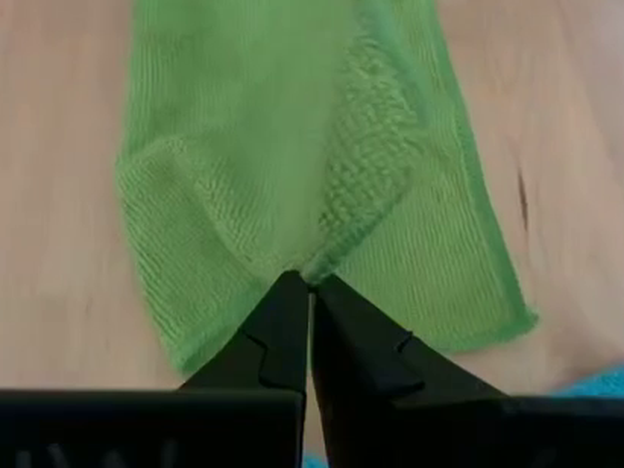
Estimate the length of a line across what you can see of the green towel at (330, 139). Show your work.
Real size ≈ 15.6 cm
Edge pixels: (120, 156), (468, 129)
Size in pixels = √((468 − 120)² + (156 − 129)²) = 349 px
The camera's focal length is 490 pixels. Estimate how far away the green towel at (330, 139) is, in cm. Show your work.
Depth = focal length × real size ÷ size in pixels = 490 × 15.6 ÷ 349 = 21.9 cm
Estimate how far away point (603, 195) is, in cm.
21.4
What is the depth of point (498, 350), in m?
0.18
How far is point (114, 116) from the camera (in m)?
0.22
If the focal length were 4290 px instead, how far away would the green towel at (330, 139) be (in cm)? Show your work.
Depth = focal length × real size ÷ size in pixels = 4290 × 15.6 ÷ 349 = 191.8 cm
